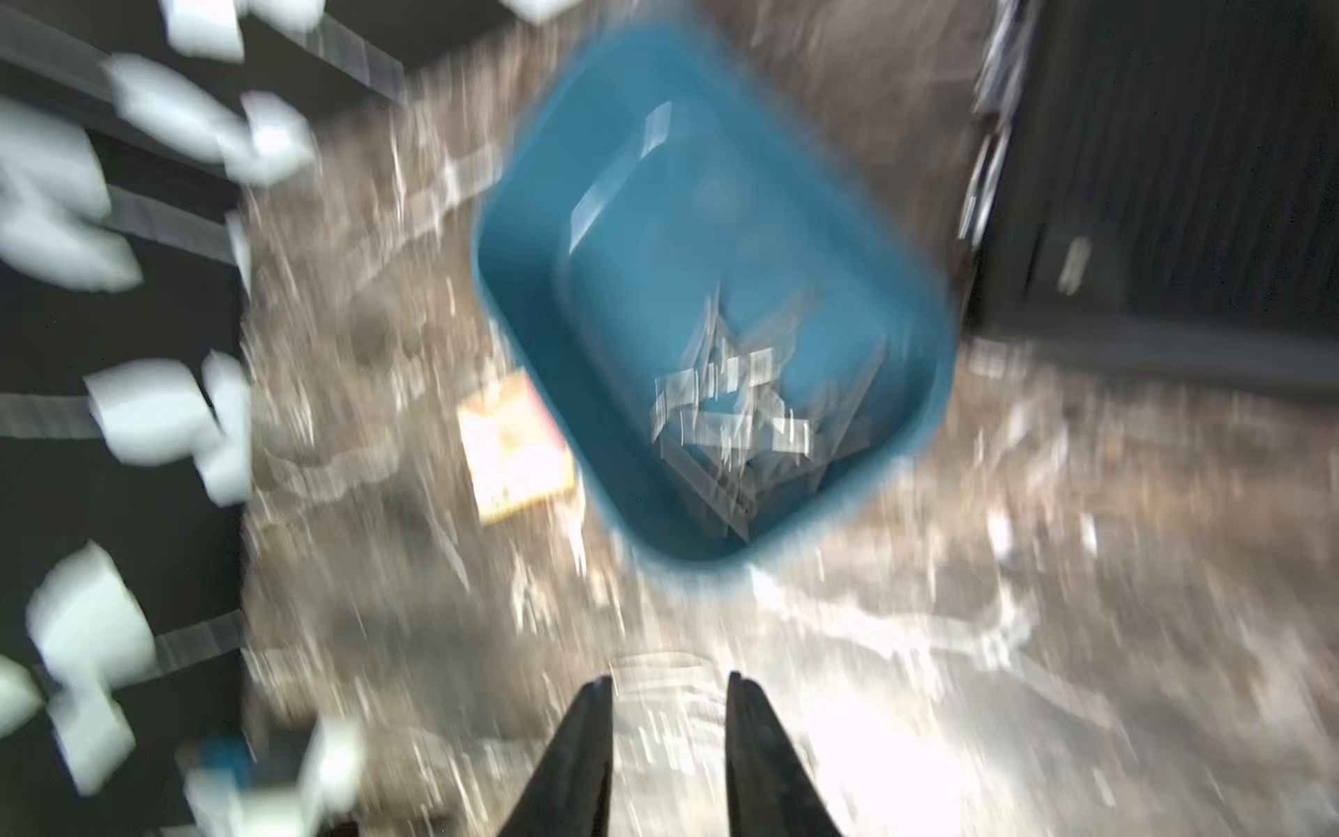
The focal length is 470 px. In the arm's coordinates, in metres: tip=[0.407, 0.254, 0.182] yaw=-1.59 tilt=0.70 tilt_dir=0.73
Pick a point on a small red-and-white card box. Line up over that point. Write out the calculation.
Small red-and-white card box: pixel (515, 448)
Spot straight below the gripper: (830, 545)
Gap right in the image ≈ -0.201 m
Gap up in the image ≈ 0.043 m
Image right, in the arm's axes = (cos(yaw), sin(yaw)) = (cos(-1.59), sin(-1.59)) = (-0.019, -1.000)
Image up, in the arm's axes = (-sin(yaw), cos(yaw)) = (1.000, -0.019)
Move = gap right × image right + gap up × image up = -0.201 × (-0.019, -1.000) + 0.043 × (1.000, -0.019) = (0.047, 0.200) m
New position = tip + move = (0.407, 0.254) + (0.047, 0.200) = (0.454, 0.454) m
Distance to move = √(0.047² + 0.200²) = 0.205 m
Lined up to begin with (within 0.02 m)? 0.205 ≥ 0.02, so no
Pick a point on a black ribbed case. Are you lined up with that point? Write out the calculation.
Black ribbed case: pixel (1160, 182)
Spot straight below the gripper: (830, 545)
Gap right in the image ≈ 0.106 m
Gap up in the image ≈ 0.122 m
Image right, in the arm's axes = (cos(yaw), sin(yaw)) = (cos(-1.59), sin(-1.59)) = (-0.019, -1.000)
Image up, in the arm's axes = (-sin(yaw), cos(yaw)) = (1.000, -0.019)
Move = gap right × image right + gap up × image up = 0.106 × (-0.019, -1.000) + 0.122 × (1.000, -0.019) = (0.120, -0.108) m
New position = tip + move = (0.407, 0.254) + (0.120, -0.108) = (0.527, 0.146) m
Distance to move = √(0.120² + (-0.108)²) = 0.161 m
Lined up (within 0.02 m)? 0.161 ≥ 0.02, so no
